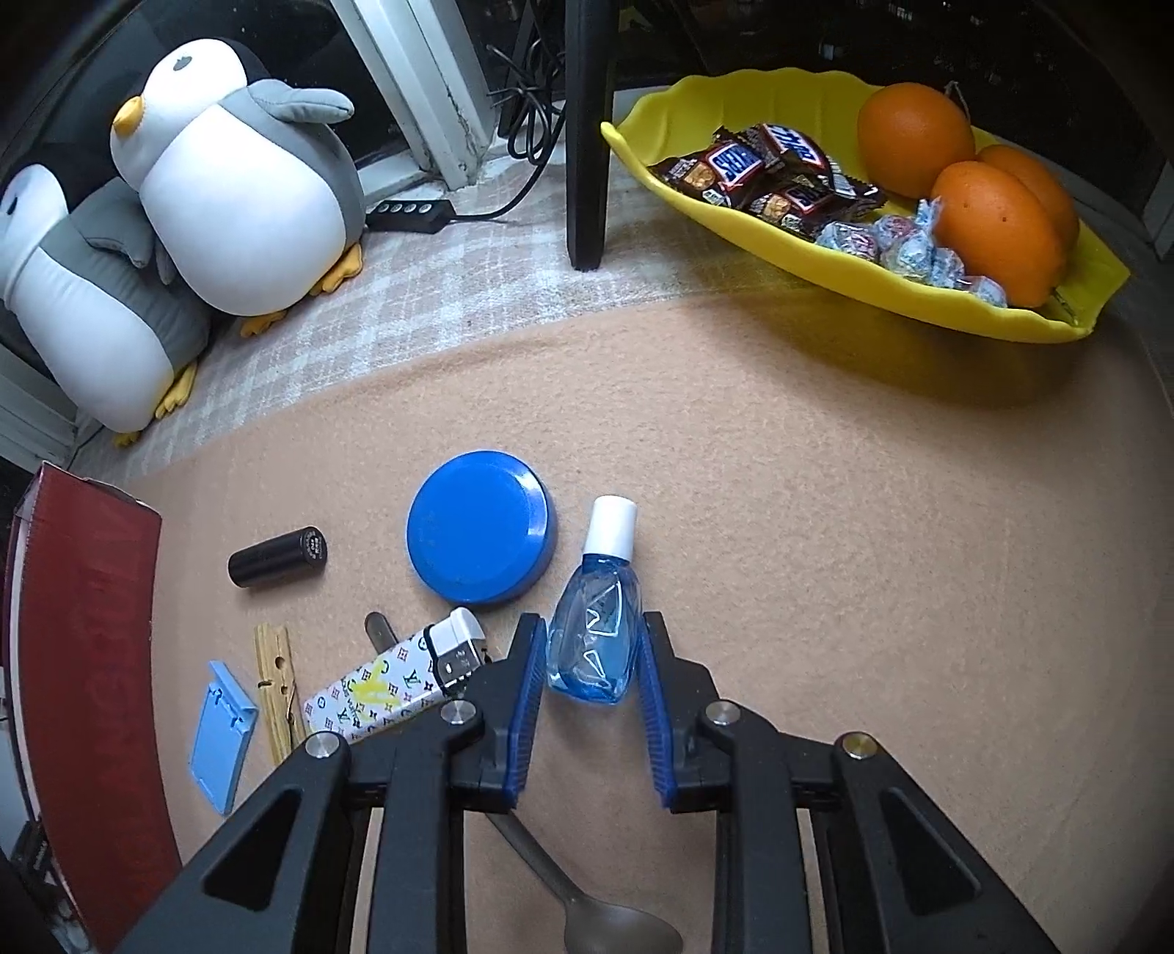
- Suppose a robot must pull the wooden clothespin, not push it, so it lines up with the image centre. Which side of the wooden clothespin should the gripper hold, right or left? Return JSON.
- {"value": "right"}
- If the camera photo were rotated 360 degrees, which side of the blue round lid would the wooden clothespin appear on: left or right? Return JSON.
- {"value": "left"}
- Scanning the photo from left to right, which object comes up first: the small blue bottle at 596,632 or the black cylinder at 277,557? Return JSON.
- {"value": "the black cylinder"}
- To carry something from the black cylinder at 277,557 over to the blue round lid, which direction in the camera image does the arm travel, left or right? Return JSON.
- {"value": "right"}
